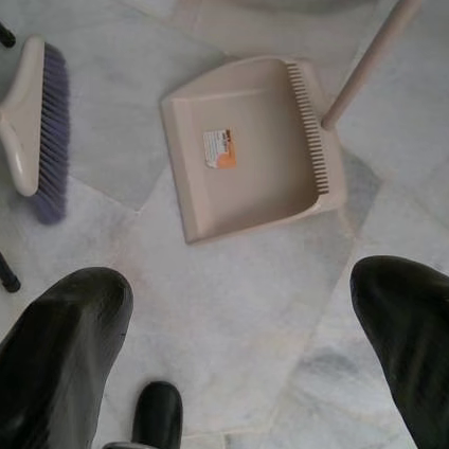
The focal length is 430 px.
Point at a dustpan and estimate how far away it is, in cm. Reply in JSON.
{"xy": [252, 140], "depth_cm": 68.5}
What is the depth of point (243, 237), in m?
0.68
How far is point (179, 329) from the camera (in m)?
0.66
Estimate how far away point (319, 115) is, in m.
0.61
